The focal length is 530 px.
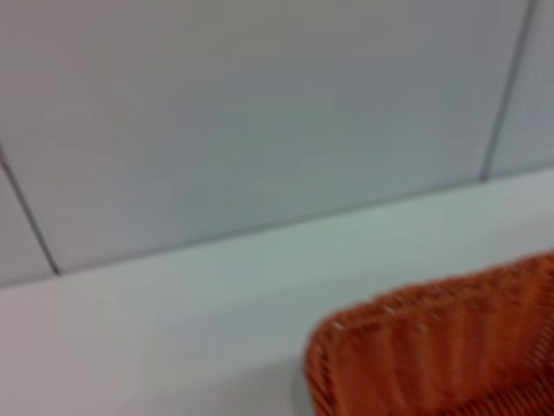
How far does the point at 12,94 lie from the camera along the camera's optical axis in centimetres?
38.8

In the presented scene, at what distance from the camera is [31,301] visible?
50.0 centimetres

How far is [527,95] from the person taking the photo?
0.506 m

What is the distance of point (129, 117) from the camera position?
423 mm

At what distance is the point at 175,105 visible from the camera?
0.425m

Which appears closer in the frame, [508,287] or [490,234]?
[508,287]

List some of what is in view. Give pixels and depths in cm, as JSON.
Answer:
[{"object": "orange basket", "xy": [441, 347], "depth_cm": 38.0}]

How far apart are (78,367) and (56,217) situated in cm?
13.0

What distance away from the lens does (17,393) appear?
424mm

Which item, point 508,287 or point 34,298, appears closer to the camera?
point 508,287

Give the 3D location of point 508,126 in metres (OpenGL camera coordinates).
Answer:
(0.233, 0.083, -0.524)

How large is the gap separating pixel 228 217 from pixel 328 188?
0.336 feet

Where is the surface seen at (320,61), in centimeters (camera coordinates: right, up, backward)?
(4.0, 12.1, -42.9)

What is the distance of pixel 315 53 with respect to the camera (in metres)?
0.424

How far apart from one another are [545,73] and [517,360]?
0.265 metres

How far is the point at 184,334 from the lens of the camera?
458 millimetres

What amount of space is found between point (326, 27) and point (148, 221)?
0.773ft
